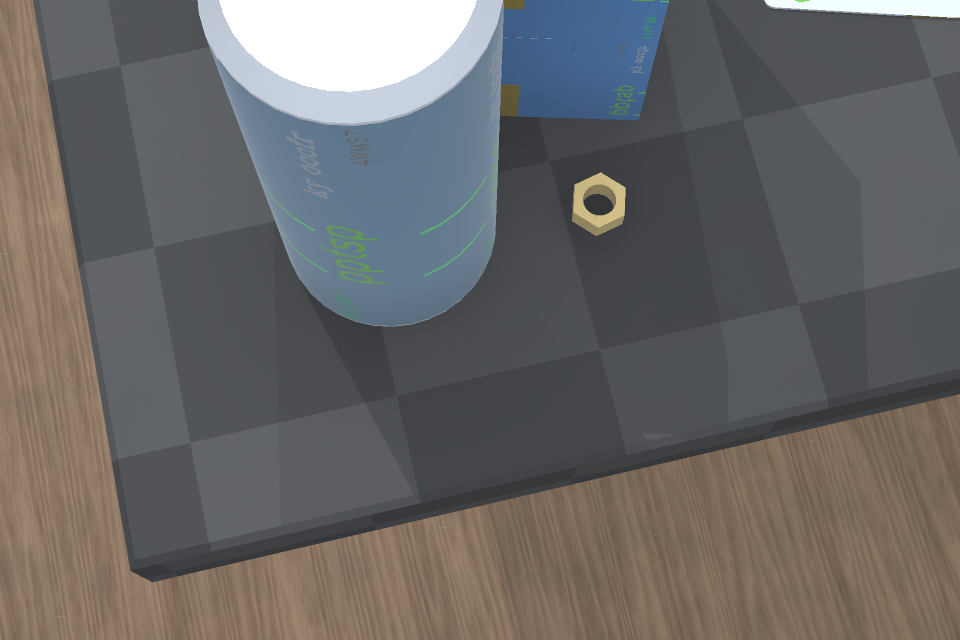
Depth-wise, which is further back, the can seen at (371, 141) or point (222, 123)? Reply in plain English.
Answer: Point (222, 123) is more distant.
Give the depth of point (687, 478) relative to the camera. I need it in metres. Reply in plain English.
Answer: Estimated at 1.311 meters.
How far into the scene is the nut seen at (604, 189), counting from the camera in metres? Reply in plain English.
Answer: Somewhere near 0.386 meters.
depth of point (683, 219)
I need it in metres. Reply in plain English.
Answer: The depth is 0.388 meters.
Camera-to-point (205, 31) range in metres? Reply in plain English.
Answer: Depth: 0.260 meters.
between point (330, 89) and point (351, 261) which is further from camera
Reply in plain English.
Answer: The more distant is point (351, 261).
